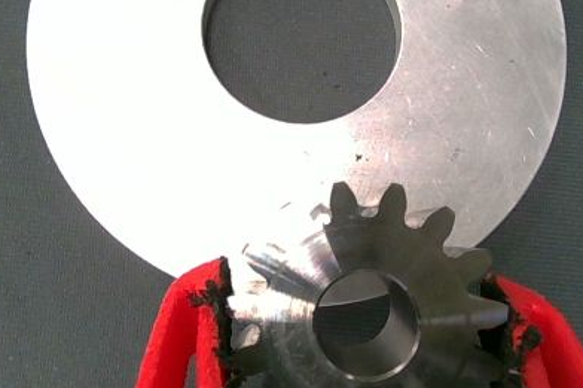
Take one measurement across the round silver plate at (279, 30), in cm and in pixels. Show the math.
Actual span ~ 12.8 cm
Edges: (28, 55), (558, 3)
Span in the image = sqrt((558 - 28)**2 + (55 - 3)**2) = 533 px
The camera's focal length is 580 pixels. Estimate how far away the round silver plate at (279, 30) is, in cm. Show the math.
Distance from the camera = focal length * actual span / span in the image = 580 * 12.8 / 533 = 13.9 cm
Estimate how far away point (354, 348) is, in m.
0.085
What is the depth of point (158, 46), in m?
0.136
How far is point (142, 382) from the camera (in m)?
0.072
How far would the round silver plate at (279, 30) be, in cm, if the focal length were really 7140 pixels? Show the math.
Distance from the camera = focal length * actual span / span in the image = 7140 * 12.8 / 533 = 171.5 cm
